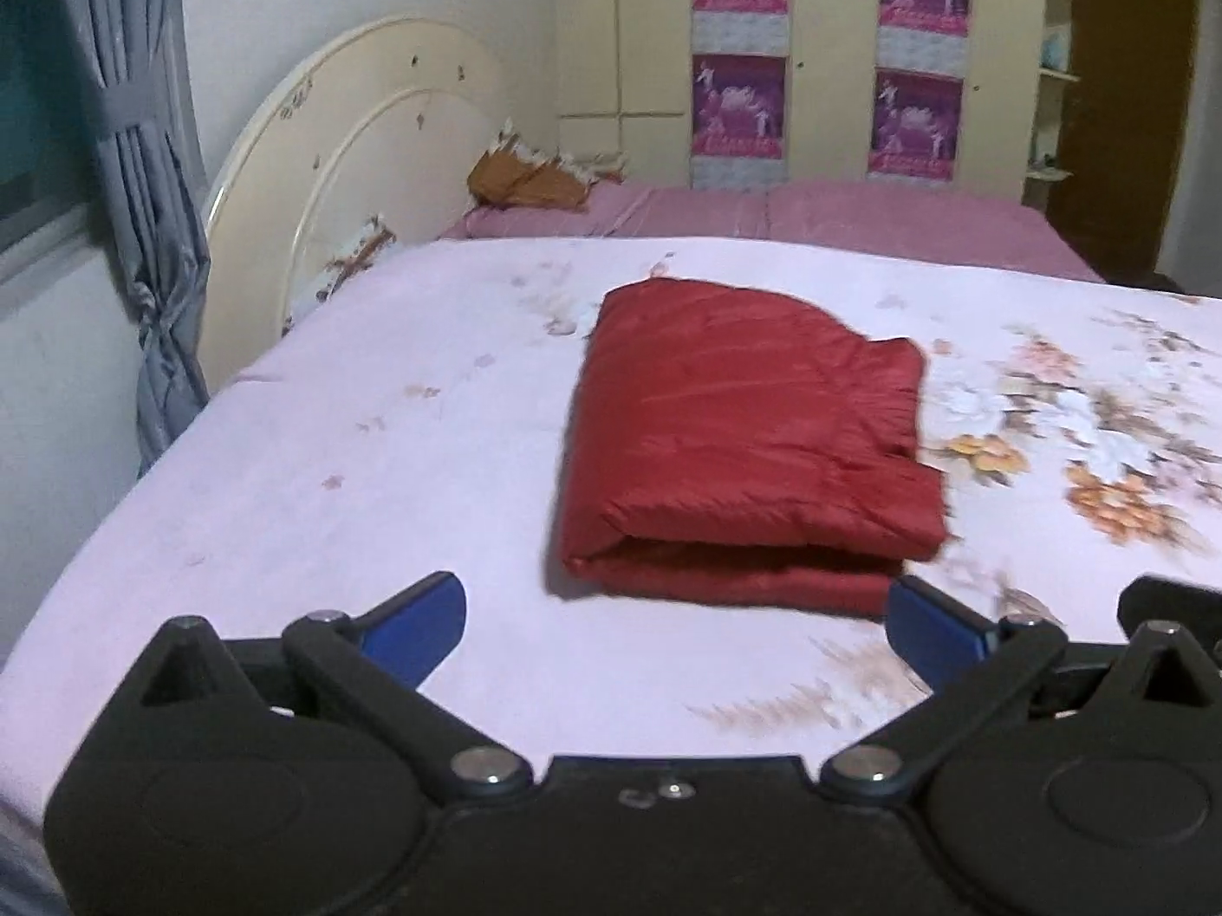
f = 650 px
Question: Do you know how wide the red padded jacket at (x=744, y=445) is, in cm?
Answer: About 22.7 centimetres across.

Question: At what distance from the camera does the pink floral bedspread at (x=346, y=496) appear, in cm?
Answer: 42.0 centimetres.

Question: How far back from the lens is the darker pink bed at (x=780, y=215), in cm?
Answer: It's about 178.9 centimetres away.

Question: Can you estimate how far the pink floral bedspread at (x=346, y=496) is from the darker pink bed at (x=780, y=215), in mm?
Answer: Close to 1612 millimetres.

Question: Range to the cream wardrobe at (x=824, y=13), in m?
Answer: 2.105 metres from the camera.

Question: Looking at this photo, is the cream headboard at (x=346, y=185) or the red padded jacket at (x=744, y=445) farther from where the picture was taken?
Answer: The cream headboard is further away.

